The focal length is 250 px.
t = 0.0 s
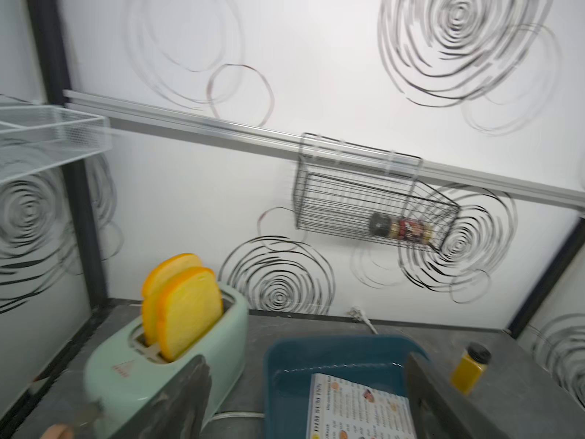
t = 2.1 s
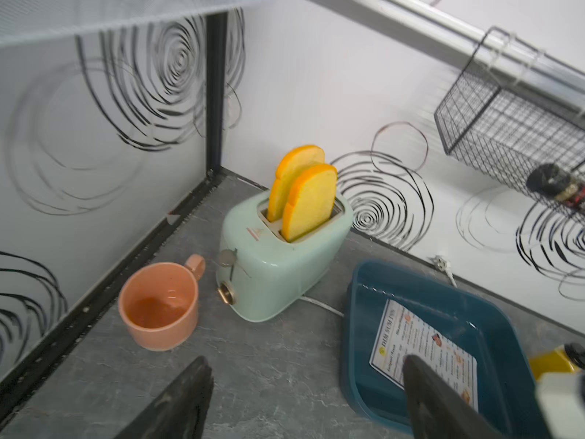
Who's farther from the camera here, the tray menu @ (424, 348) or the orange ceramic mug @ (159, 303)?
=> the tray menu
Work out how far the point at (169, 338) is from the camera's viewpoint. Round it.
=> 32 cm
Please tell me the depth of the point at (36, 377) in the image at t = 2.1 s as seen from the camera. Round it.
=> 33 cm
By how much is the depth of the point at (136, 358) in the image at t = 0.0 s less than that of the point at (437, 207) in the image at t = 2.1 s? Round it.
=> 26 cm
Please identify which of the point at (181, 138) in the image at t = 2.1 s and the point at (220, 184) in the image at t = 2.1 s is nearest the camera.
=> the point at (181, 138) in the image at t = 2.1 s
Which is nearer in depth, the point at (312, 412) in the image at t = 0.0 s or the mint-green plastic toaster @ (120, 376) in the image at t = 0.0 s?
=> the mint-green plastic toaster @ (120, 376) in the image at t = 0.0 s
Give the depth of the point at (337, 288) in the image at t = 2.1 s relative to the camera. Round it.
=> 51 cm
